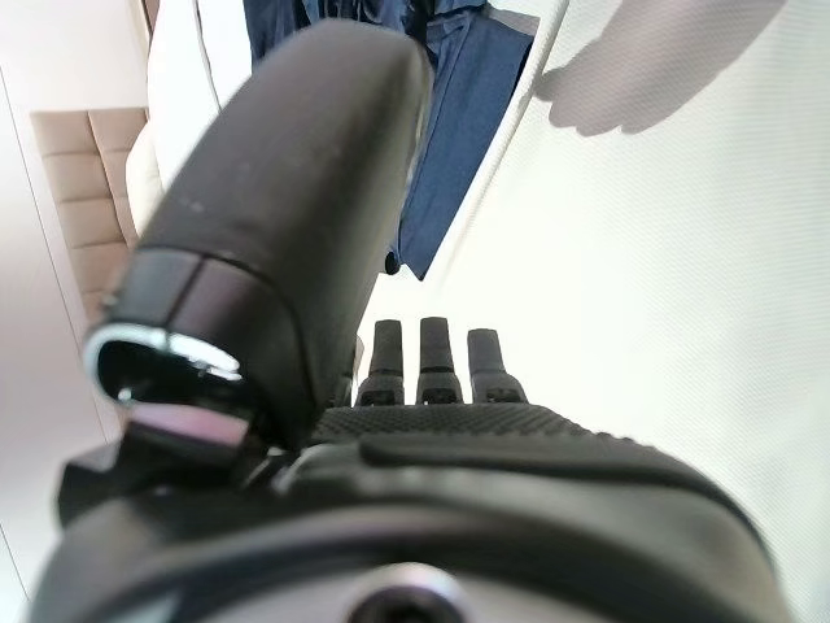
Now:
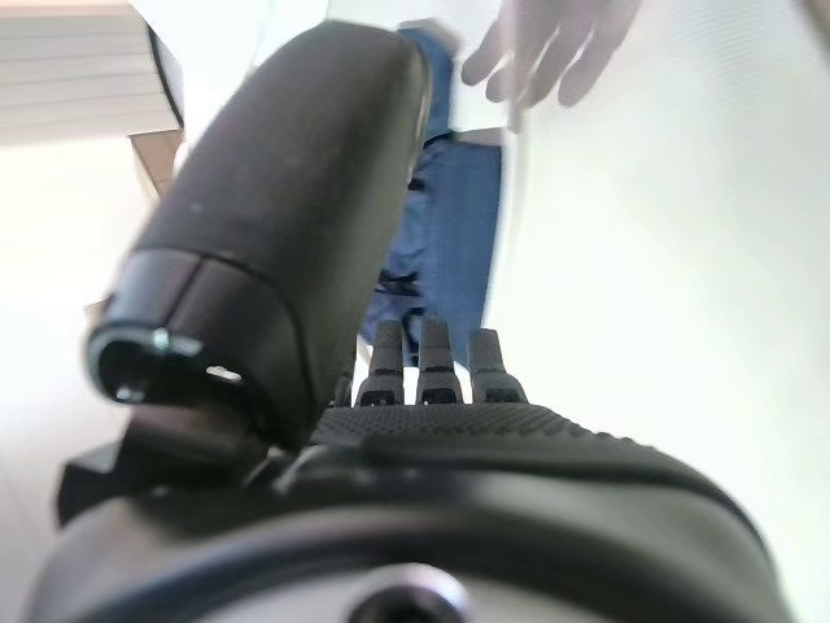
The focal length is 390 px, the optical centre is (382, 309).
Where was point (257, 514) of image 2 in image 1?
on the gripper
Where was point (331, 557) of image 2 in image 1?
on the gripper
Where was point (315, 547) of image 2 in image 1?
on the gripper
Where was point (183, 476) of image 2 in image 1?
on the gripper
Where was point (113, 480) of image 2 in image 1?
on the gripper
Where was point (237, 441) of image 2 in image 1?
on the gripper
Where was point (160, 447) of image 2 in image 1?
on the gripper
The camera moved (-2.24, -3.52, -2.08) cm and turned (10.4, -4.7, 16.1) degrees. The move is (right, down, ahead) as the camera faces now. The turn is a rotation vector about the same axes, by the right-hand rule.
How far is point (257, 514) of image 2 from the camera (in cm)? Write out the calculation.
Match in image 1: it moves with the camera, so can't triangulate
Depth ~ 5.2 cm
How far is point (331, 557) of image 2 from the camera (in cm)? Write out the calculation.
Match in image 1: it moves with the camera, so can't triangulate
Depth ~ 4.9 cm
